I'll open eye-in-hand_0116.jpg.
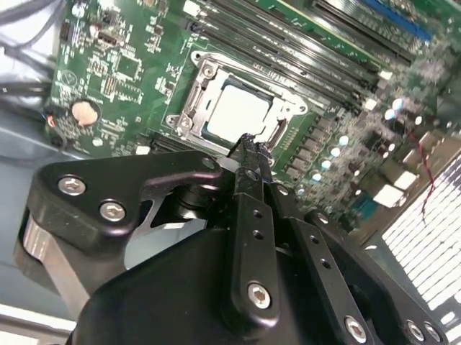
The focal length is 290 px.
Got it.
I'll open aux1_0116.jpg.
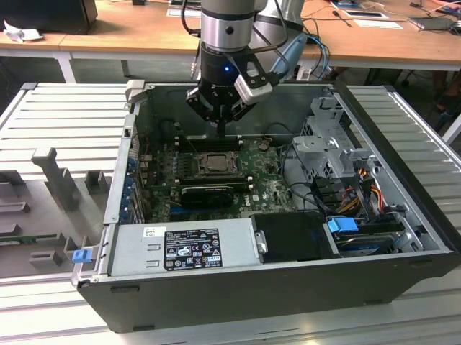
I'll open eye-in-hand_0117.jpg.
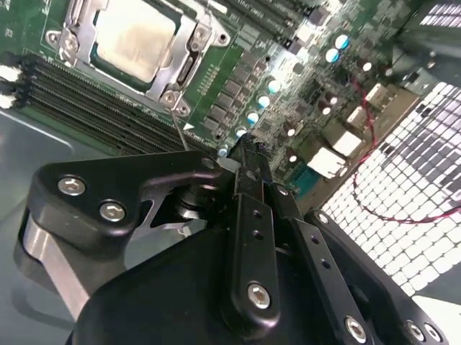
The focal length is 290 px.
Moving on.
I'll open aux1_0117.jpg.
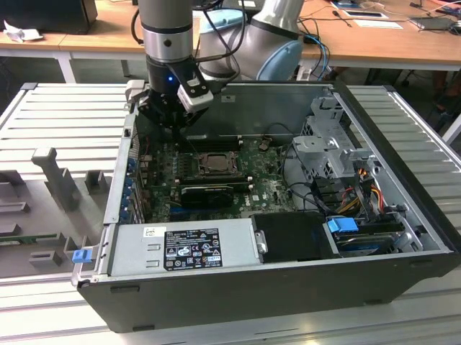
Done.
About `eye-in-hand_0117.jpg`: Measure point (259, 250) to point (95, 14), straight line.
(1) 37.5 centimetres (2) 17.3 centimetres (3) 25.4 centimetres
2
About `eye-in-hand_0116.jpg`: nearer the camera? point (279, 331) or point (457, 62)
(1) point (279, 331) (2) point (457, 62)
1
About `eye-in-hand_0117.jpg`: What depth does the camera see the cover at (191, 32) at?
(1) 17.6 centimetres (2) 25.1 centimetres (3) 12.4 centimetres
1
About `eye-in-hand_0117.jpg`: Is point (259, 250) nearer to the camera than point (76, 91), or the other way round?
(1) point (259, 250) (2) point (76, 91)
1
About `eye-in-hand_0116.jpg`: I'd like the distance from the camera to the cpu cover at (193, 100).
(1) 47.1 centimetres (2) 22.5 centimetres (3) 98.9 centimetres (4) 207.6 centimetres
2
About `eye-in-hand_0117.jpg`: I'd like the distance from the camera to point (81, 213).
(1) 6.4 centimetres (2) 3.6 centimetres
1
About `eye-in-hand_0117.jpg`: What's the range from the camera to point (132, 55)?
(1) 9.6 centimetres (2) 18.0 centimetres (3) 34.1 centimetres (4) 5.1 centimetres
2
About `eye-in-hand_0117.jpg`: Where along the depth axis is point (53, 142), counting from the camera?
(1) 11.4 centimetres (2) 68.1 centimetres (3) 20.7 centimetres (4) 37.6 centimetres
3
